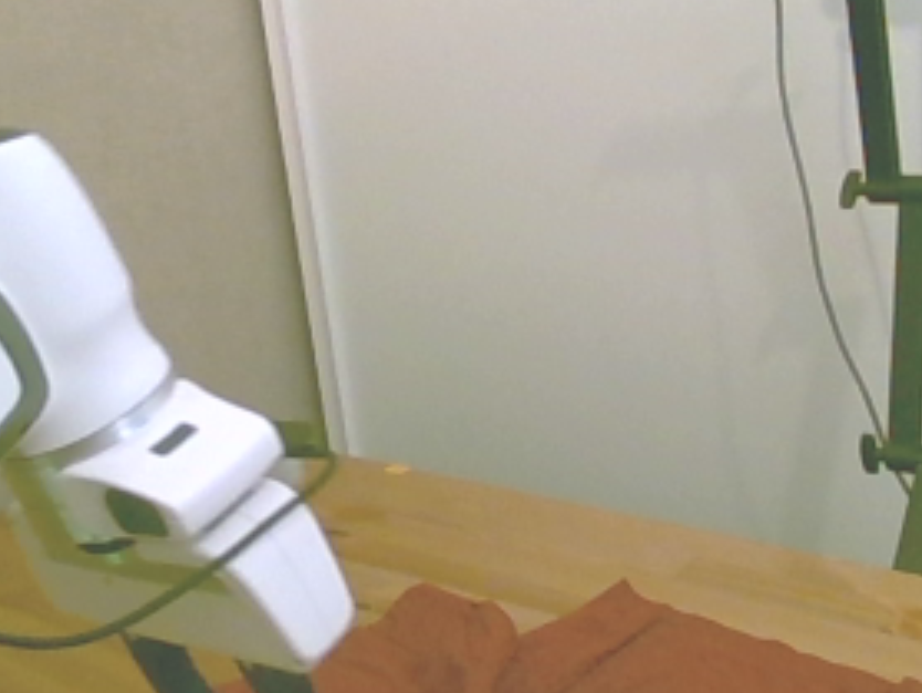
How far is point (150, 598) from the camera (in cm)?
62.0
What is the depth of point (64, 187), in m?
0.56
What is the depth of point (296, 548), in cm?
56.3
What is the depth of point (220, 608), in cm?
58.5
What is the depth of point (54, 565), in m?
0.66
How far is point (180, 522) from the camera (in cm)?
54.0
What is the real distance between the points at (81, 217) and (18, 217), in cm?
3.4
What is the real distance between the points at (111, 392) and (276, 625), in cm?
12.3
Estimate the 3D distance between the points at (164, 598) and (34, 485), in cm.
8.6
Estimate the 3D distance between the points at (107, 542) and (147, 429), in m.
0.06
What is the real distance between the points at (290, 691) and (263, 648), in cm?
3.7
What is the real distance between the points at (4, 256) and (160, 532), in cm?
13.5
